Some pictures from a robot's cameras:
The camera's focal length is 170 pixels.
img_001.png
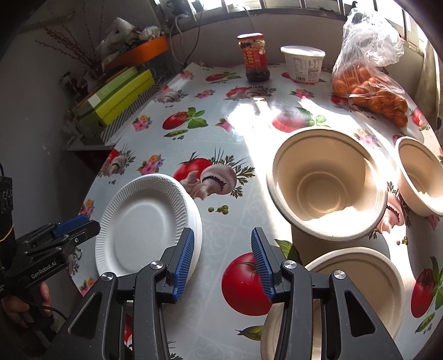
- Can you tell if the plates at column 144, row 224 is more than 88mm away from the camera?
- yes
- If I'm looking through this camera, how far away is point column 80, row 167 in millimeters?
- Point column 80, row 167 sits about 832mm away.
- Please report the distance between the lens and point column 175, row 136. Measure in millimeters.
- Maybe 321mm.
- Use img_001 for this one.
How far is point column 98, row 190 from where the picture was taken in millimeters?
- Its depth is about 305mm.
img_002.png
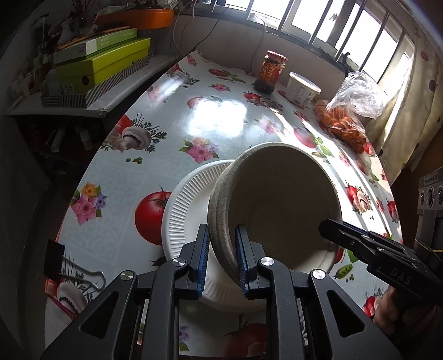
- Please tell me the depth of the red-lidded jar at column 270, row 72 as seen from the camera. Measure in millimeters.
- Close to 398mm.
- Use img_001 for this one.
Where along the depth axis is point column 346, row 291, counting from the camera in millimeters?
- Roughly 52mm.
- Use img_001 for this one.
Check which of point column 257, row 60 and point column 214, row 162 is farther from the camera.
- The more distant is point column 257, row 60.
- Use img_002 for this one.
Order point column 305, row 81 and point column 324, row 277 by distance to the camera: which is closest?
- The closer one is point column 324, row 277.
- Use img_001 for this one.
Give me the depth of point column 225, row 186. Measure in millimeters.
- 222mm.
